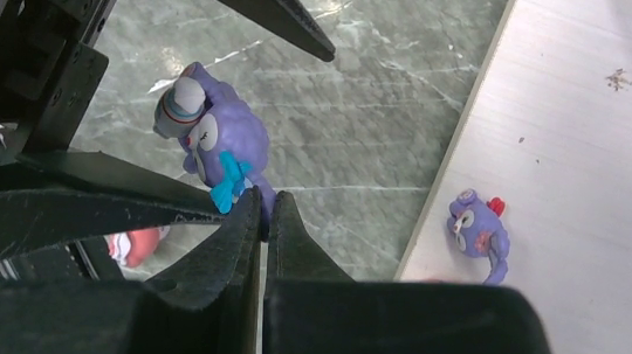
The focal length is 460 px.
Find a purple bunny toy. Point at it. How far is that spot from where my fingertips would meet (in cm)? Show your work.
Where the fingertips would meet: at (268, 202), depth ~ 14.9 cm
Purple bunny toy: at (225, 141), depth ~ 17.0 cm
Forward = object depth - fingertip depth = 17.0 - 14.9 = 2.1 cm
Right of the fingertips ~ -1.7 cm
Down from the fingertips ~ -2.0 cm
Distance = sqrt(forward**2 + right**2 + down**2) = sqrt(2.1**2 + (-1.7)**2 + (-2.0)**2) = 3.4 cm
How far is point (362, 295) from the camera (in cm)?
3.4
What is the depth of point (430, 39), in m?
0.394
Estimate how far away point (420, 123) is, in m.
0.405
